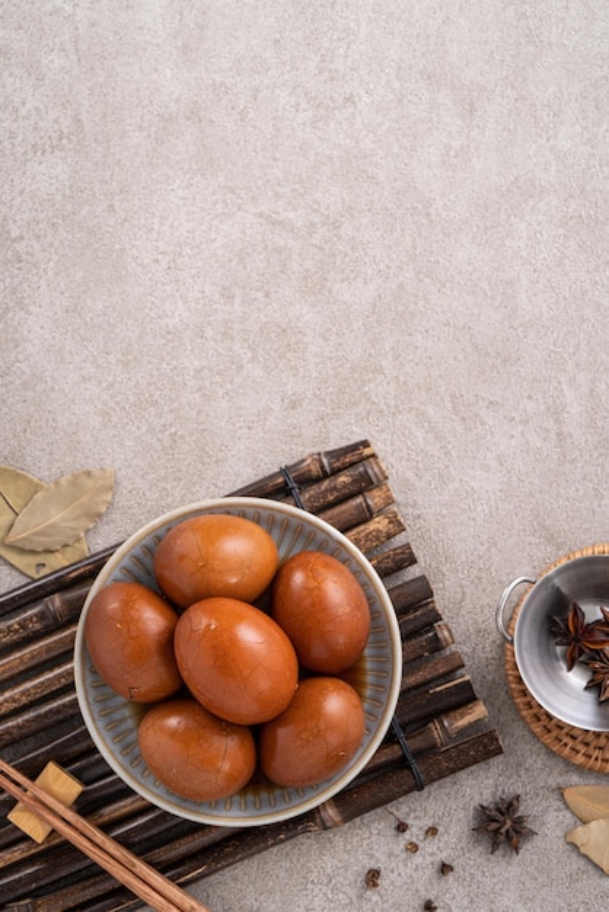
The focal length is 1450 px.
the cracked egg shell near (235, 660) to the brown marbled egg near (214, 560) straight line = 4 cm
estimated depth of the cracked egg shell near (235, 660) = 57 cm
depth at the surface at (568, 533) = 73 cm
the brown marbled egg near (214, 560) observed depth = 59 cm
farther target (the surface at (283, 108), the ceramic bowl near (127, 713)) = the surface at (283, 108)
